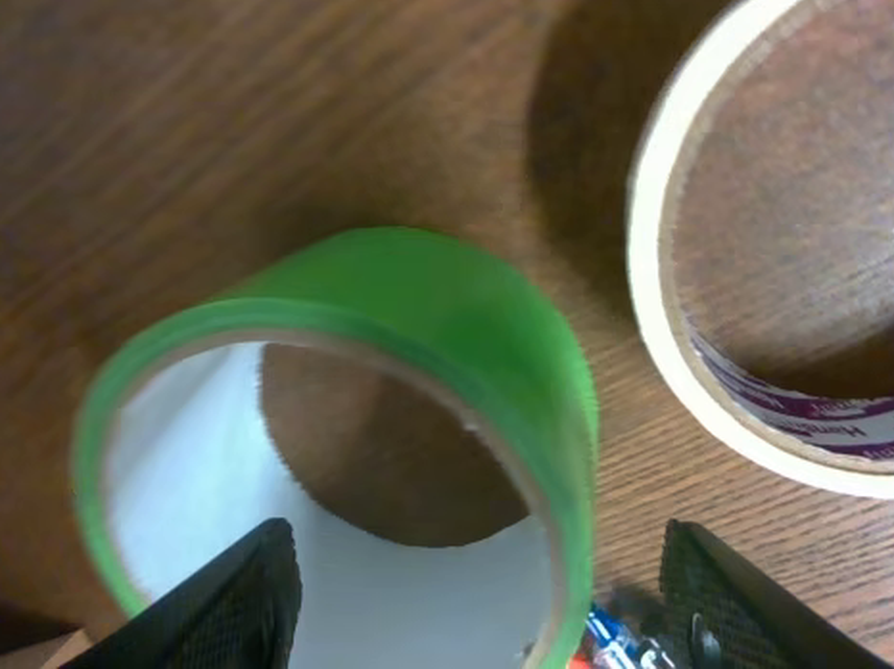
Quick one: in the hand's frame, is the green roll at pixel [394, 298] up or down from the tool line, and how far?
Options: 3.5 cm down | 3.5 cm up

3.5 cm up

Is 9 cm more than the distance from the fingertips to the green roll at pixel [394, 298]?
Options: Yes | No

Yes

